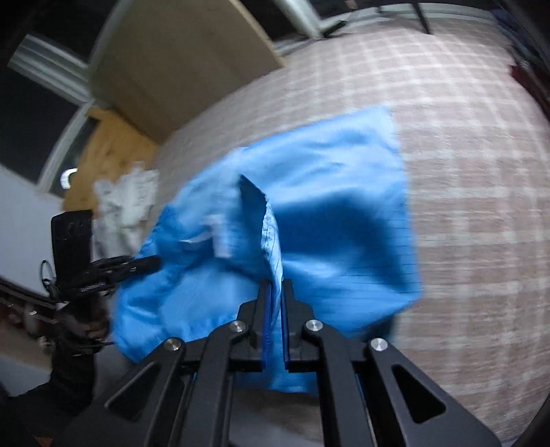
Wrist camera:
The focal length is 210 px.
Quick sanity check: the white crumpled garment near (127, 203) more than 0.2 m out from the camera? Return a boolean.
true
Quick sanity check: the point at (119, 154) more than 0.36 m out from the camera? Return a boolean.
true
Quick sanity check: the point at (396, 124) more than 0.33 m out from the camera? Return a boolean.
false
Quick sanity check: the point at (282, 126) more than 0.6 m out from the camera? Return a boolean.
false
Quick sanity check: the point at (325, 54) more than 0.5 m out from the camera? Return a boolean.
false
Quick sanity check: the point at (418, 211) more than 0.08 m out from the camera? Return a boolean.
true
